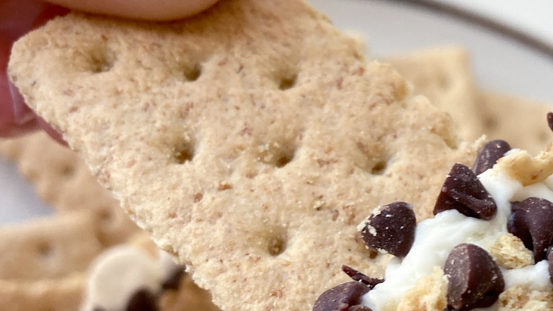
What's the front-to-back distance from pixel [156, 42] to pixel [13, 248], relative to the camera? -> 6.0cm
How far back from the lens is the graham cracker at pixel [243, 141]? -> 14.4cm
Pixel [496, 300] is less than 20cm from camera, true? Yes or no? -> yes
